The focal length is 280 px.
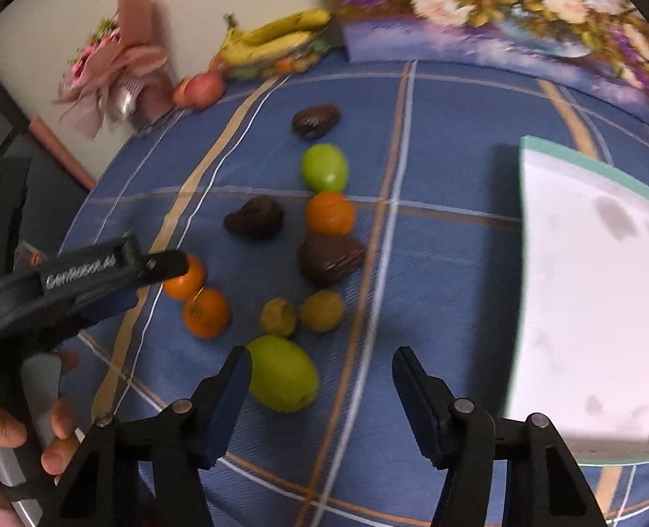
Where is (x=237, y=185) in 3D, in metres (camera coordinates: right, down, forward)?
(-0.087, -0.080, 0.266)

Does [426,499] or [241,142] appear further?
[241,142]

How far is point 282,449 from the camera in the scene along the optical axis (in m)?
0.143

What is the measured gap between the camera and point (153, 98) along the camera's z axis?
40.2cm

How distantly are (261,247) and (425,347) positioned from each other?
144mm

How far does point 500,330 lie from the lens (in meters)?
0.142

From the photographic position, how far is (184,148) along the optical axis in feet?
1.143

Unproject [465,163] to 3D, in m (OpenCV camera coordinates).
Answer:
(0.119, -0.086, 0.204)

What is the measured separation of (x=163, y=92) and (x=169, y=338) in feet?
1.642

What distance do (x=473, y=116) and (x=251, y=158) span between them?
0.239m

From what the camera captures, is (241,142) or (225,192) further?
(241,142)

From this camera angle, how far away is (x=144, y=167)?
0.373 meters

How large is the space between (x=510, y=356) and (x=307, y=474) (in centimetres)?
14.1

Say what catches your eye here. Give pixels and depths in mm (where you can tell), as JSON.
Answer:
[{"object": "white teal-rimmed board", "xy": [593, 295]}, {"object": "pink gift bouquet", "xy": [116, 77]}, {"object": "large green fruit", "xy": [282, 373], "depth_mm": 137}]

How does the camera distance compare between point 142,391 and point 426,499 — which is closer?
point 426,499

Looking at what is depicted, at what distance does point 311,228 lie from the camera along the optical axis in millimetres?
191

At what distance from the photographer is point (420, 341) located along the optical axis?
0.154 m

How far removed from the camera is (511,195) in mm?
180
